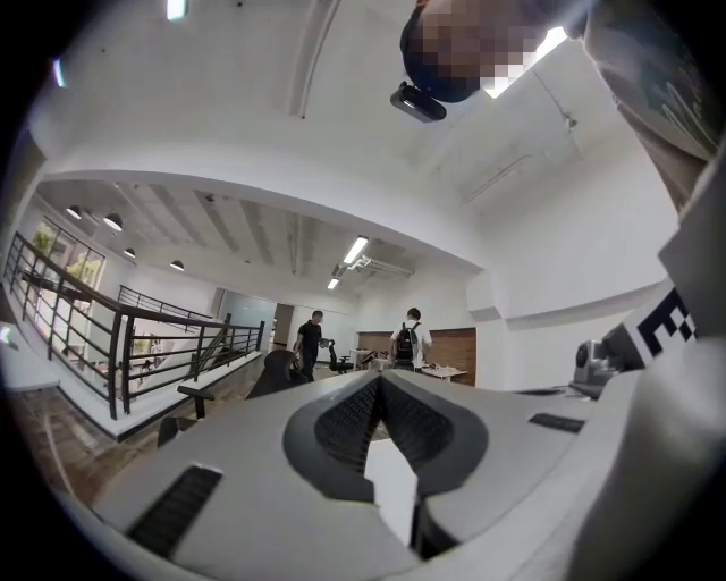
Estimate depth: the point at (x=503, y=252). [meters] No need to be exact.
about 1.8 m

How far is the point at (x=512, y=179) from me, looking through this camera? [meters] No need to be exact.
about 1.6 m

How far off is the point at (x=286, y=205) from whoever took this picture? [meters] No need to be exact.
about 1.2 m

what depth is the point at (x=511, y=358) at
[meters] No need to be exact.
about 1.6 m

